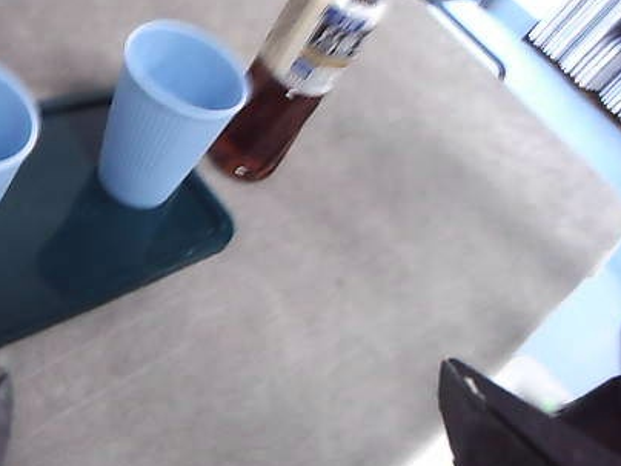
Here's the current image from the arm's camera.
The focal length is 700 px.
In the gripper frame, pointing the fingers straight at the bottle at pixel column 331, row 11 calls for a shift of 67 millimeters right and 36 millimeters up.
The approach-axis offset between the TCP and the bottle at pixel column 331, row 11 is 376 millimeters.
